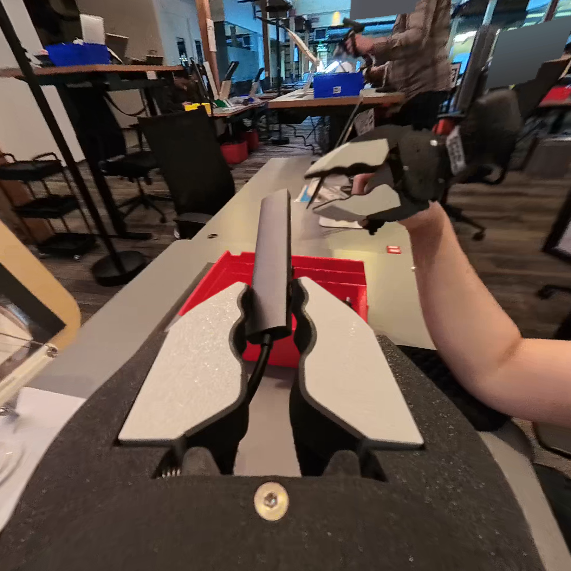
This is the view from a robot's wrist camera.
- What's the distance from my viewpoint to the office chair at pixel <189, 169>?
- Maybe 141.5 centimeters.
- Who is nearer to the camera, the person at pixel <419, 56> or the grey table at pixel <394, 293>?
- The grey table, by the look of it.
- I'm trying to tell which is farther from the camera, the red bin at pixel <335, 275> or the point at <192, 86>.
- The point at <192, 86> is further away.
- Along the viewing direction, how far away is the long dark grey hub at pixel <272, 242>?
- 15.9 centimeters or so.
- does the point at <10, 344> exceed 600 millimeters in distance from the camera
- no
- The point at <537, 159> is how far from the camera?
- The camera is 346.0 centimeters from the point at <537, 159>.
